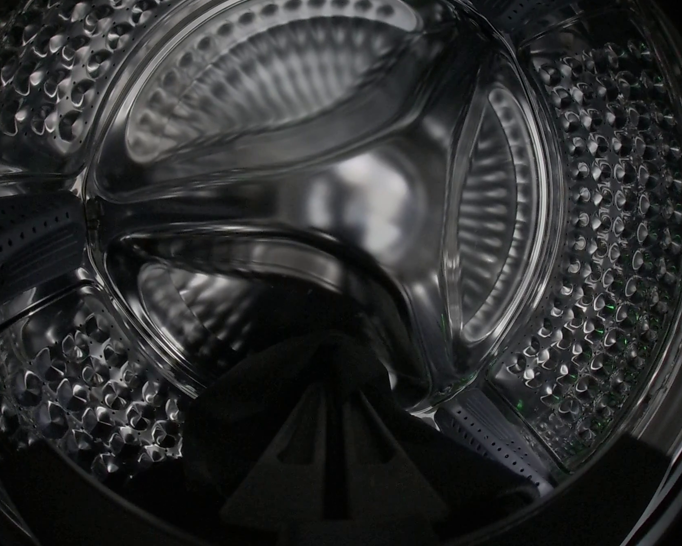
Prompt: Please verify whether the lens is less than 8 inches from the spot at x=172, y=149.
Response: yes

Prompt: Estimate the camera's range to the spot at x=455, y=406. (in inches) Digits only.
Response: 8.0

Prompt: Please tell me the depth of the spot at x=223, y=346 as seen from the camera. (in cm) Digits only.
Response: 18.3

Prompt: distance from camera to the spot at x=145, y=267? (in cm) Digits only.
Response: 14.4

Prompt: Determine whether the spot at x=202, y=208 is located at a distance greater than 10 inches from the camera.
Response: no

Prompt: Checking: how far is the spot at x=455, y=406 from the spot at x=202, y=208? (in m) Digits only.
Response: 0.312

